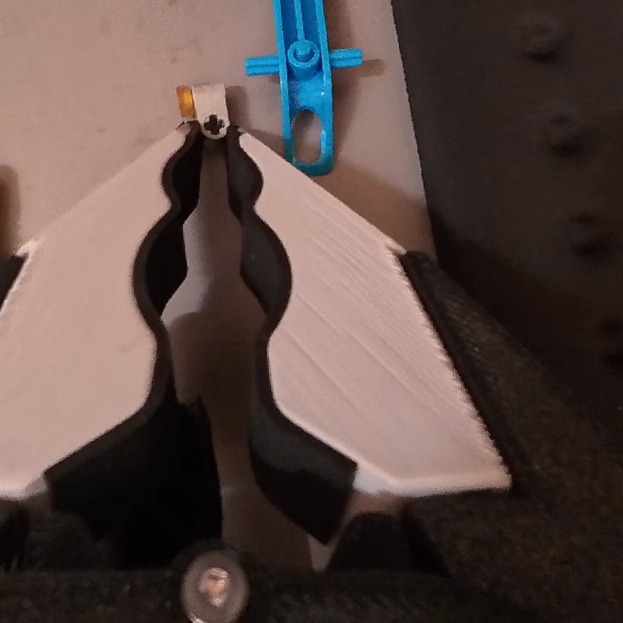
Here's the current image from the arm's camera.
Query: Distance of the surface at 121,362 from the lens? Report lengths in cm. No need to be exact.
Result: 8
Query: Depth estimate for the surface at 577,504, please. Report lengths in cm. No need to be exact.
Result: 7
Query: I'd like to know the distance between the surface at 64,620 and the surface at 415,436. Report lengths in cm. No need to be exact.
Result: 4
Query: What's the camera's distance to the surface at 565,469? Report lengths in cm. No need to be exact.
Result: 7
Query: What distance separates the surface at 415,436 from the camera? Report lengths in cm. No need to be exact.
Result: 7
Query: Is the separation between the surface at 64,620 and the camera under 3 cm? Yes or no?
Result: no
